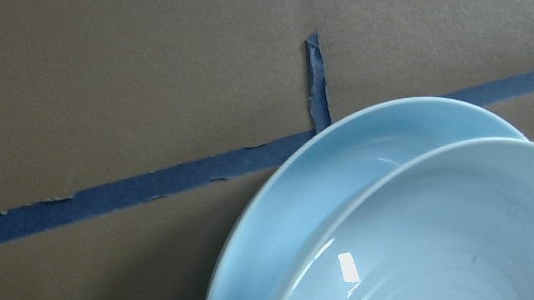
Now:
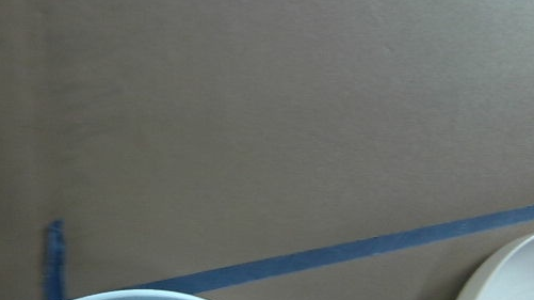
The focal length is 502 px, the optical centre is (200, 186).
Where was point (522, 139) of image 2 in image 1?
out of view
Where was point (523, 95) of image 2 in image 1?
out of view
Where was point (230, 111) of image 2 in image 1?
out of view
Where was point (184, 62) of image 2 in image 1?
out of view
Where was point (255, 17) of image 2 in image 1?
out of view
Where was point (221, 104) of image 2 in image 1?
out of view
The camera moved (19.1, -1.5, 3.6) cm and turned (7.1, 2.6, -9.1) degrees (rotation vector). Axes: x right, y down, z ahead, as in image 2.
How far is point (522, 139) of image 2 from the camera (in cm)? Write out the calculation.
Same point in image 1: out of view, so can't triangulate
Depth by eye ≈ 32.8 cm
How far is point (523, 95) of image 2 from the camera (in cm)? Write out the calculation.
Same point in image 1: out of view, so can't triangulate
Depth by eye ≈ 32.8 cm
